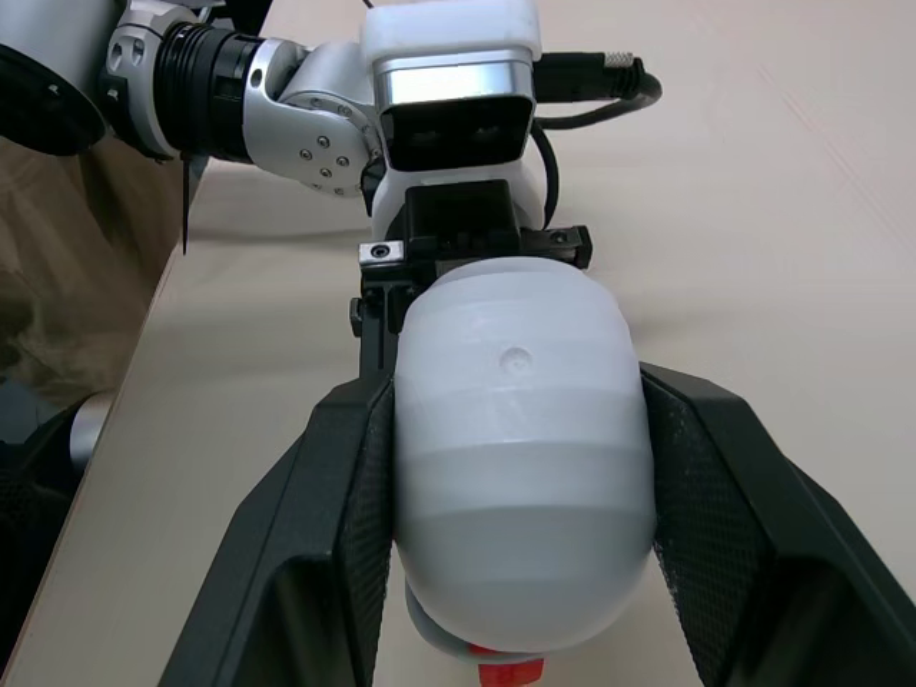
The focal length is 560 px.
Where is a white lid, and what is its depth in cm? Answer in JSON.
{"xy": [515, 431], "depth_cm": 7.7}
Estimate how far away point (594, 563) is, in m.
0.08
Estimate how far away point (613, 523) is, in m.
0.08
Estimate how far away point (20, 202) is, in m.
0.57
